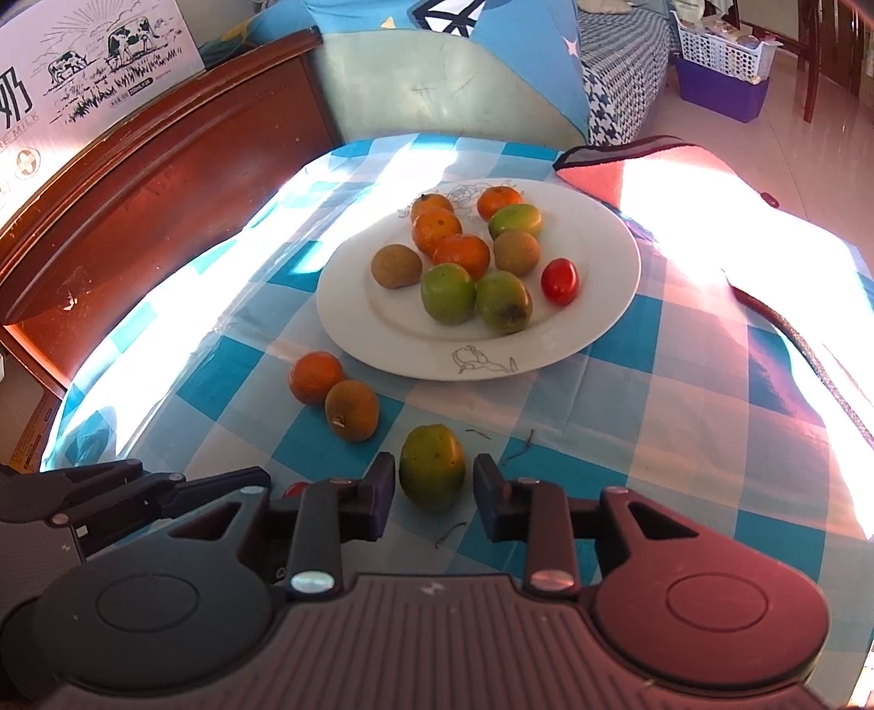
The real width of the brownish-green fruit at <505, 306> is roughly 1.1 inches.
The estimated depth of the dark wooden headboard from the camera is 12.1 inches.
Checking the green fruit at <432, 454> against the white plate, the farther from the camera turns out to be the white plate.
